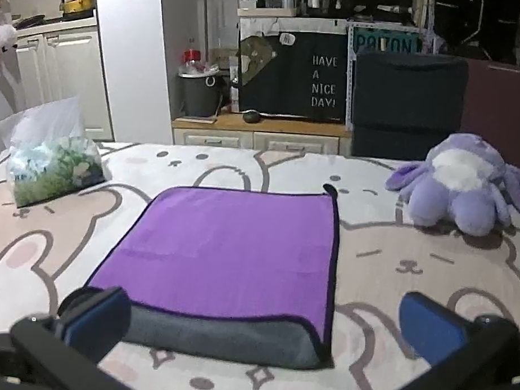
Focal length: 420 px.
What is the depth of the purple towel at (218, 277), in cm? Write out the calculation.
True span ≈ 30.6 cm
Edge pixels: (91, 277), (334, 277)
Span in pixels = 334 − 91 = 243 px
Distance = focal length × true span ÷ span in pixels = 420 × 30.6 ÷ 243 = 52.9 cm
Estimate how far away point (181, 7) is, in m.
2.342
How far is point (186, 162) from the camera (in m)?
0.792
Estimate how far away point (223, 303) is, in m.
0.465
